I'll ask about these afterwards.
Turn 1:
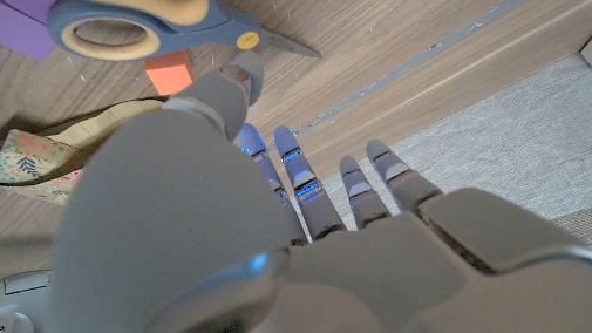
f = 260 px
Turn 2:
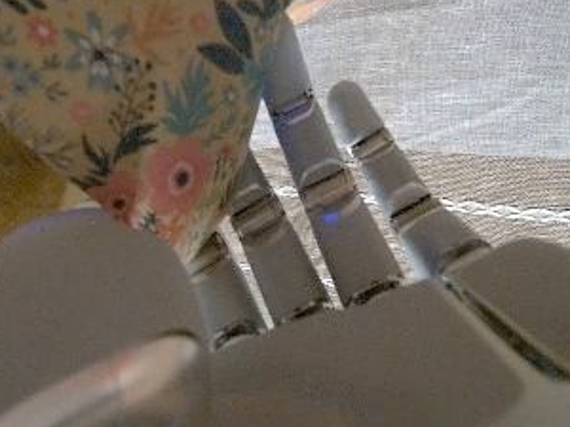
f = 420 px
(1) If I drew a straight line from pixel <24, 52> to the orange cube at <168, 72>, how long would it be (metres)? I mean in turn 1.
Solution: 0.074
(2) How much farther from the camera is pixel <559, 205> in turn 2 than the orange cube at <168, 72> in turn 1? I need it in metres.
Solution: 0.238
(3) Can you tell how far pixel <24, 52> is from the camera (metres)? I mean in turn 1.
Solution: 0.149
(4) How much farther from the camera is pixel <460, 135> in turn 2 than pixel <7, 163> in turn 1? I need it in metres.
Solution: 0.240
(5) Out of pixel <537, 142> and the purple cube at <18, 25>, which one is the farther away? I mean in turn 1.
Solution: pixel <537, 142>
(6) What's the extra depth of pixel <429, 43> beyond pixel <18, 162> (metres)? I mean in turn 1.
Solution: 0.098
